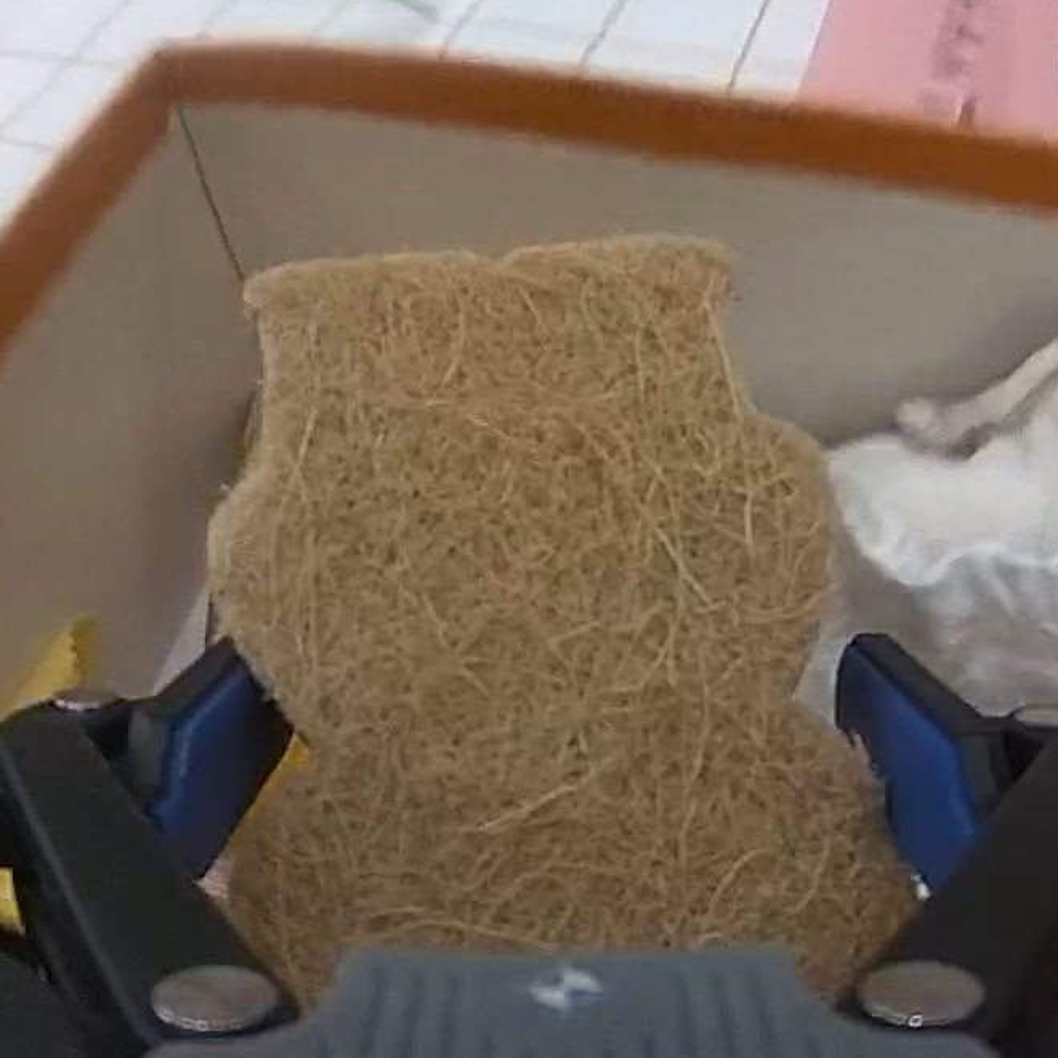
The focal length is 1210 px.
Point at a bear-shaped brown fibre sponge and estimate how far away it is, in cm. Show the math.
Location: (513, 555)
Endpoints: (241, 648), (820, 608)
Span in pixels = √((820 - 241)² + (648 - 608)²) = 580 px
Actual span ≈ 5.8 cm
Depth = focal length · actual span / span in pixels = 1210 · 5.8 / 580 = 12.1 cm
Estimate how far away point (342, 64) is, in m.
0.21
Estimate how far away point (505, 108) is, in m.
0.21
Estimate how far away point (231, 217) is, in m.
0.24
